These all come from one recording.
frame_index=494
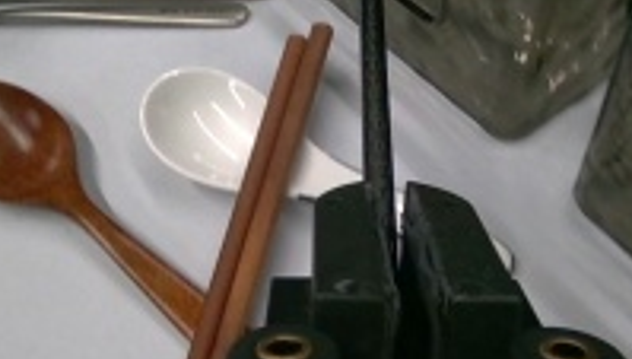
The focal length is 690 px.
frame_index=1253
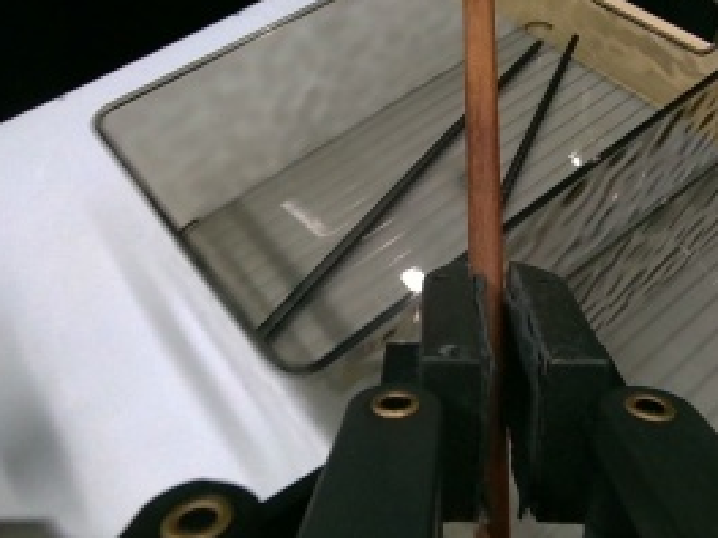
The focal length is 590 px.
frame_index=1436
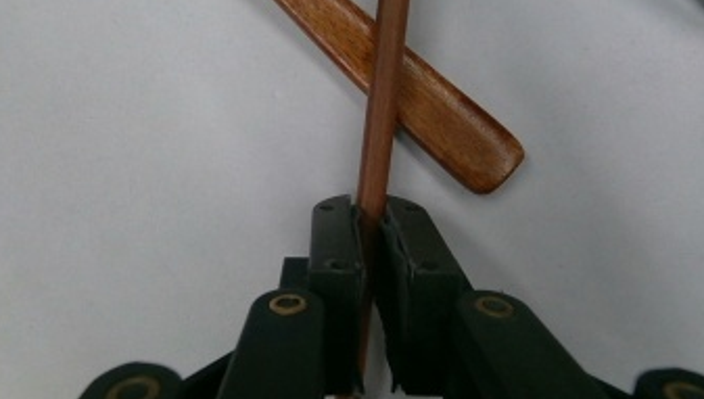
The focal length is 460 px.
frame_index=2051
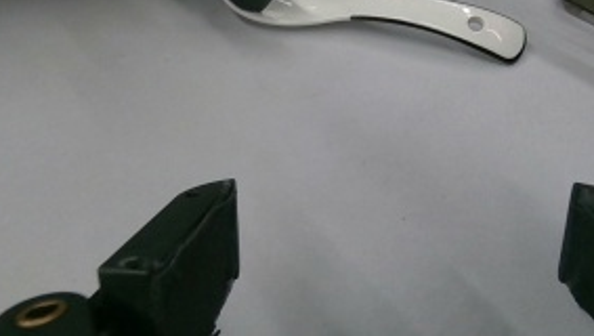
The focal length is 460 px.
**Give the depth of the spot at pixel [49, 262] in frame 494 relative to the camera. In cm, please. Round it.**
approximately 23 cm

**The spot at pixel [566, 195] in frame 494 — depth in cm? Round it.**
approximately 22 cm

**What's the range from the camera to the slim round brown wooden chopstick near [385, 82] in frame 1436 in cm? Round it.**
approximately 10 cm

